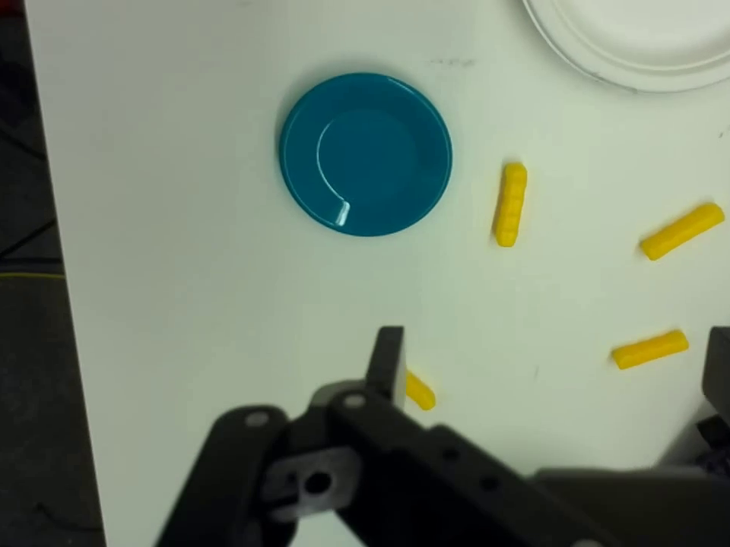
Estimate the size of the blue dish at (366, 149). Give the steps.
Actual size ≈ 9.8 cm
Edges: (279, 154), (451, 154)
Apparent size = 451 − 279 = 172 px
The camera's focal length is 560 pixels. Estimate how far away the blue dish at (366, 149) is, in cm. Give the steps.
Depth = focal length × actual size / apparent size = 560 × 9.8 / 172 = 31.9 cm
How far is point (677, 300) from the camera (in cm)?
40.1
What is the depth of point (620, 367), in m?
0.416
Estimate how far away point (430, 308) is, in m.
0.390
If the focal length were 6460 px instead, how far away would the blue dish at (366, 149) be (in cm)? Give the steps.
Depth = focal length × actual size / apparent size = 6460 × 9.8 / 172 = 368.1 cm
